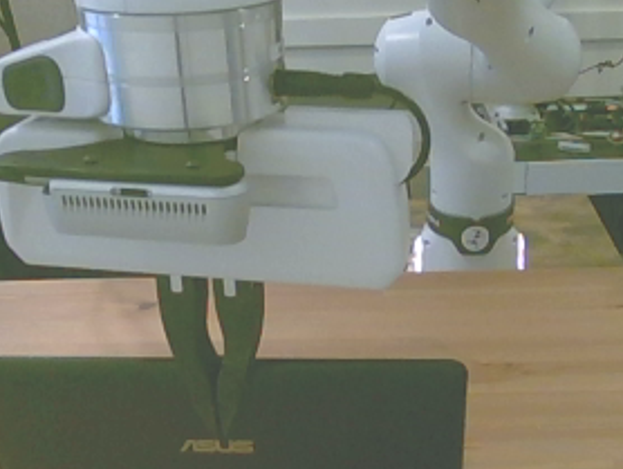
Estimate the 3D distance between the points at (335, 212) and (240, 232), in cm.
4.6
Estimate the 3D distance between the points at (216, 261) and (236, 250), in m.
0.012
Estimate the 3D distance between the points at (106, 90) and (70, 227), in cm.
8.6
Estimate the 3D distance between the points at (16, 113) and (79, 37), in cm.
4.7
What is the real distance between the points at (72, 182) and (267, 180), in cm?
9.6
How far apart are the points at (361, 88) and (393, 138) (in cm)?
2.5
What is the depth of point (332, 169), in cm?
37.9
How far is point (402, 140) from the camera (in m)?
0.381
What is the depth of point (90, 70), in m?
0.358
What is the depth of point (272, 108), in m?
0.379
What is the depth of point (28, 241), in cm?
43.1
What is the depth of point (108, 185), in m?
0.410
